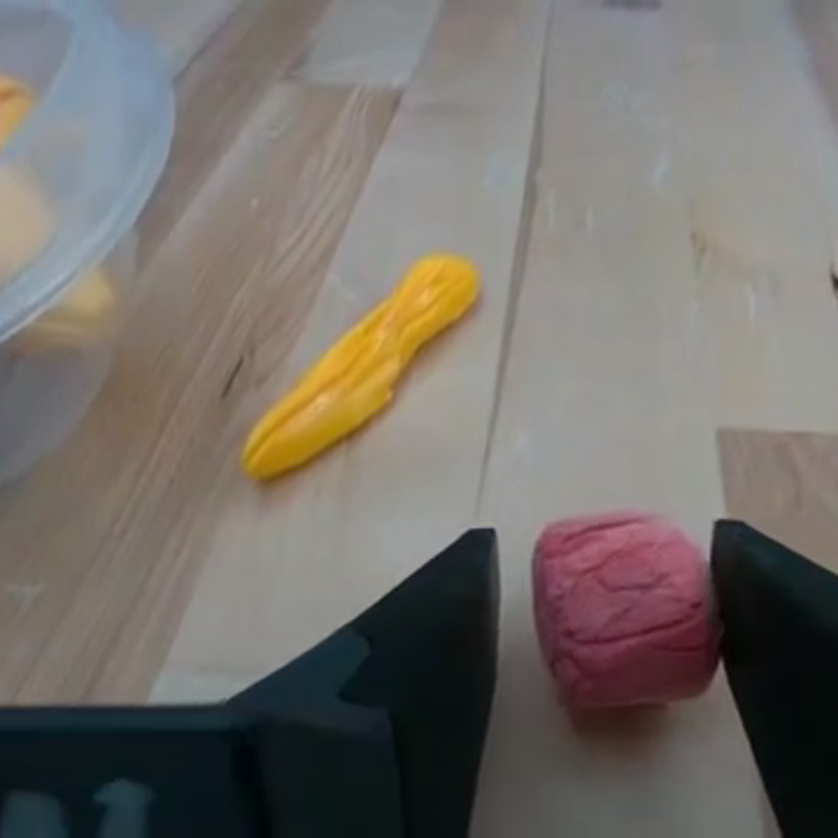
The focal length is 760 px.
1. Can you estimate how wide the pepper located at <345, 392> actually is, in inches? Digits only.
0.6
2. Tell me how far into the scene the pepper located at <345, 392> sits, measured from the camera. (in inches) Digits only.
5.7
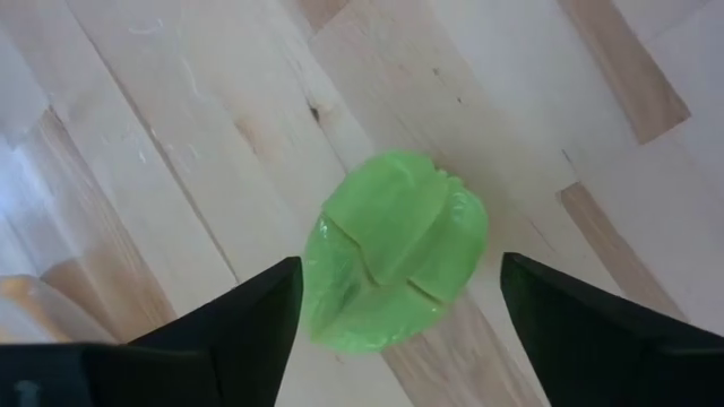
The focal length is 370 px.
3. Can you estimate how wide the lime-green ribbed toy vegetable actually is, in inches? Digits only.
2.0
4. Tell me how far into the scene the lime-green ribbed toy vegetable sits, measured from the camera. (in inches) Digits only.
4.5
